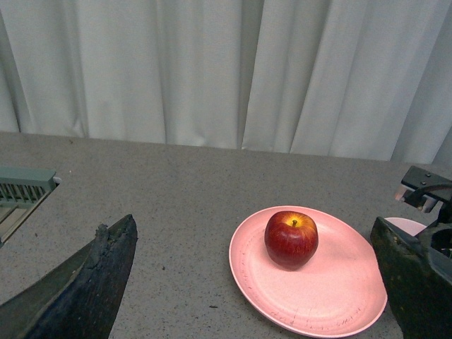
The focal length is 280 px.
In the camera image, does the apple at column 291, row 236 fail to be on the gripper's left? Return JSON.
Answer: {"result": "yes"}
In a per-half count of items, which half's total, right or left, does the plate at column 332, row 298 not add to? Return JSON.
Answer: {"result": "left"}
